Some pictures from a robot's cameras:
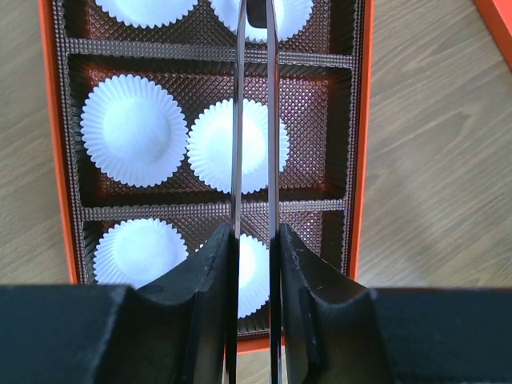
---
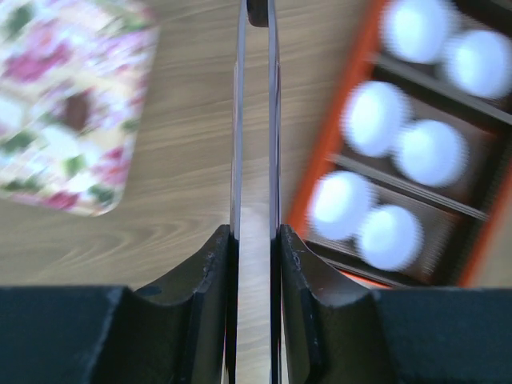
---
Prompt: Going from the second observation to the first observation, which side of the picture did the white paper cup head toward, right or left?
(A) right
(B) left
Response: B

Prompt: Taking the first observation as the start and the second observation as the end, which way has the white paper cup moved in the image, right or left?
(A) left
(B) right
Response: B

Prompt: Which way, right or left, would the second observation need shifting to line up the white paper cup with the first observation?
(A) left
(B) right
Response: A

